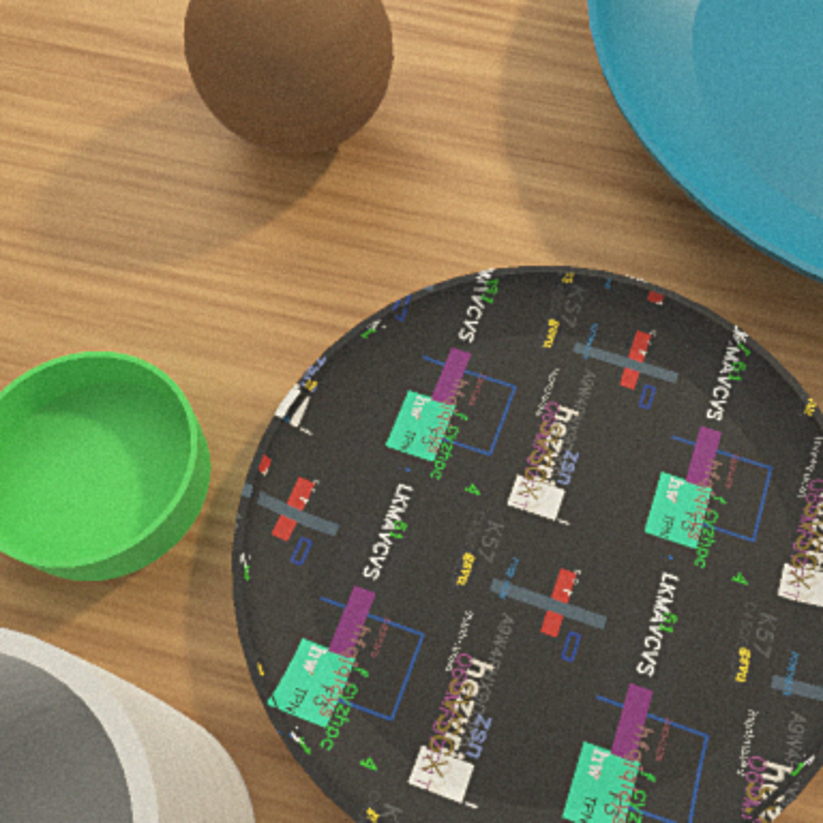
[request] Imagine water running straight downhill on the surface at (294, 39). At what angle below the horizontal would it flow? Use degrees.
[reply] Roughly 43°
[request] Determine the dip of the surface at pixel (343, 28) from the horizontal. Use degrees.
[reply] Roughly 50°
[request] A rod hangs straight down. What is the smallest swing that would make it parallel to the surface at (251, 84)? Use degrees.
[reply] Roughly 26°
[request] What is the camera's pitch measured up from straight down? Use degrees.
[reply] Roughly 24°
